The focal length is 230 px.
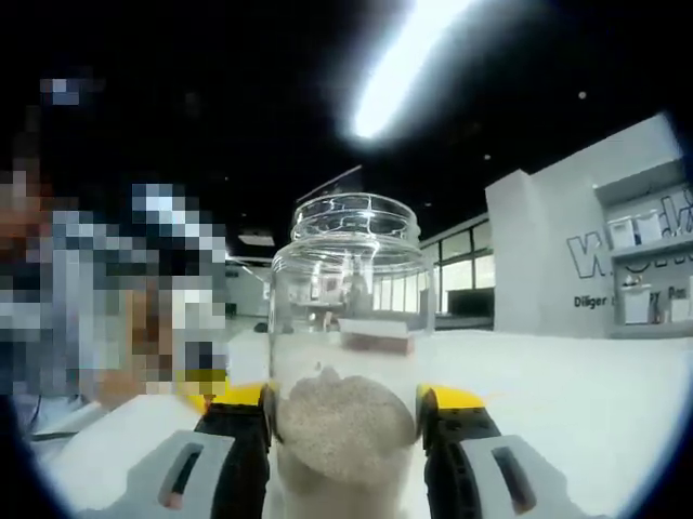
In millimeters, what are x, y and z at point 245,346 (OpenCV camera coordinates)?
(-270, 176, 537)

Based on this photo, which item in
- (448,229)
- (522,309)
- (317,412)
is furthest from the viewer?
(448,229)

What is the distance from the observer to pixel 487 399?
9.48 inches

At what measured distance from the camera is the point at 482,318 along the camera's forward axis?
2.565 metres

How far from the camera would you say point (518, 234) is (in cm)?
211.2

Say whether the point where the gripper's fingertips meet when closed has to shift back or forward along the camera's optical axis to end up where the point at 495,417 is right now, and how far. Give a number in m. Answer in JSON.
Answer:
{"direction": "forward", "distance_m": 0.058}

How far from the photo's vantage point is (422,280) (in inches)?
3.30

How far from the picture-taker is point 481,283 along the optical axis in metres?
3.380

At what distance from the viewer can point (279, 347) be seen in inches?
3.09

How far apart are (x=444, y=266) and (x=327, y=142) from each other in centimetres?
330.3

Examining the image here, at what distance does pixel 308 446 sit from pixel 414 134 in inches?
102.62

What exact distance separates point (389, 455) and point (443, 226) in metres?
4.559

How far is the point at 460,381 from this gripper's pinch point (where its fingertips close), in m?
0.300

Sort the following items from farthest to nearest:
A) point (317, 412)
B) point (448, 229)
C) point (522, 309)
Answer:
point (448, 229), point (522, 309), point (317, 412)

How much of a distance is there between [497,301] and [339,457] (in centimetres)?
301.1

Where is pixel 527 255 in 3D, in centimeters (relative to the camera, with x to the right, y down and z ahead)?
(201.9, -26.6, 198.7)

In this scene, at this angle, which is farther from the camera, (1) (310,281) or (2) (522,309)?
(2) (522,309)

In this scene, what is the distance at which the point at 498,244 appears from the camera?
2.429 meters

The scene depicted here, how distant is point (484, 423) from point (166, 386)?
332 mm

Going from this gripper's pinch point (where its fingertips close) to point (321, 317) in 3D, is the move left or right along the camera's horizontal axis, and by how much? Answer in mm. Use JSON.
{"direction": "left", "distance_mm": 20}

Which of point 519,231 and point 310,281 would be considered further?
point 519,231

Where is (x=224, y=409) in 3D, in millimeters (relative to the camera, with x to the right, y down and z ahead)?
(-48, 51, 69)

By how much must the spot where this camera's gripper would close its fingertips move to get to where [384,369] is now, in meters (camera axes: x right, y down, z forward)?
(0.001, -0.024, -0.054)

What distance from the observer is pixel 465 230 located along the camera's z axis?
12.454 feet

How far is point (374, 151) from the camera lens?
2341 millimetres

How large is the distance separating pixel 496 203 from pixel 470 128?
1123 mm

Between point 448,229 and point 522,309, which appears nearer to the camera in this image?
point 522,309
